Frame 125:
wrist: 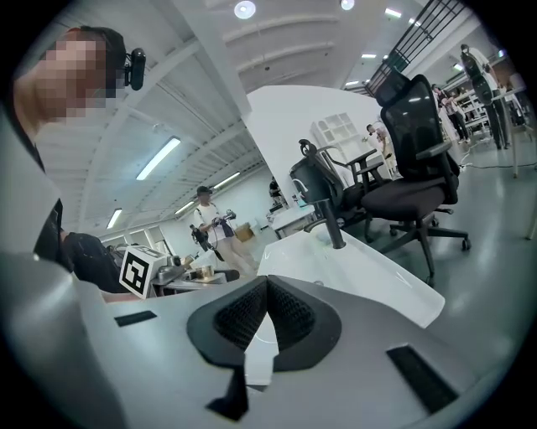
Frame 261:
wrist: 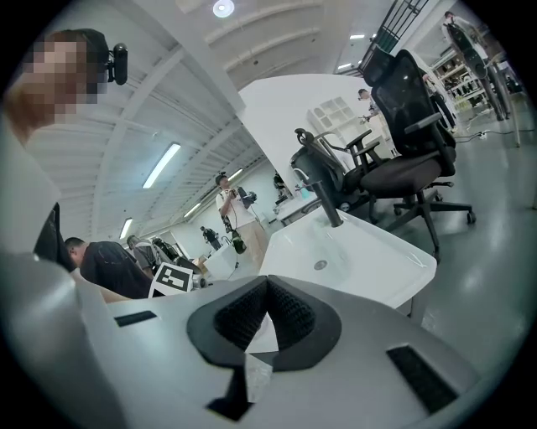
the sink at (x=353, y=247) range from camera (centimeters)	29
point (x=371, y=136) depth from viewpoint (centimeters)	204
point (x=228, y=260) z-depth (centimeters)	322
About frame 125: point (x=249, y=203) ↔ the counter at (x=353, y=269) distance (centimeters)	509
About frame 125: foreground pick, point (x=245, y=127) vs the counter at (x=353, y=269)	counter at (x=353, y=269)
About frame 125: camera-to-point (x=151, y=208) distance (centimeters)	363
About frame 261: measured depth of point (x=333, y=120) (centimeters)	231
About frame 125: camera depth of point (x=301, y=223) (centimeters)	135
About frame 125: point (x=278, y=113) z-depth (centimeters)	259
